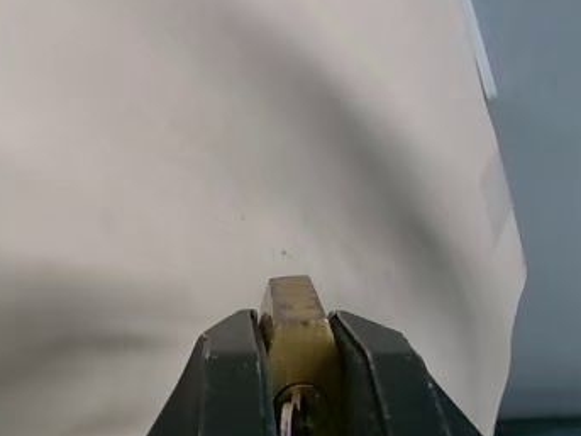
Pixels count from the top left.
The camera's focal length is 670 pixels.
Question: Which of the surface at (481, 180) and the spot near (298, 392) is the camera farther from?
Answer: the surface at (481, 180)

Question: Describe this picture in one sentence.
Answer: Dark gripper jaws hold a brass-coloured object in front of a pale sheet-like surface with soft shadows, with a blue-grey area to the right.

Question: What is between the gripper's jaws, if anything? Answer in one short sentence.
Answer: The jaws are holding a yellowish-brown, brass-coloured object.

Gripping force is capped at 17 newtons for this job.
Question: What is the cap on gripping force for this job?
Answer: 17 newtons

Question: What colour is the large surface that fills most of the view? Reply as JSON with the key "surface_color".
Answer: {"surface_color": "off-white"}

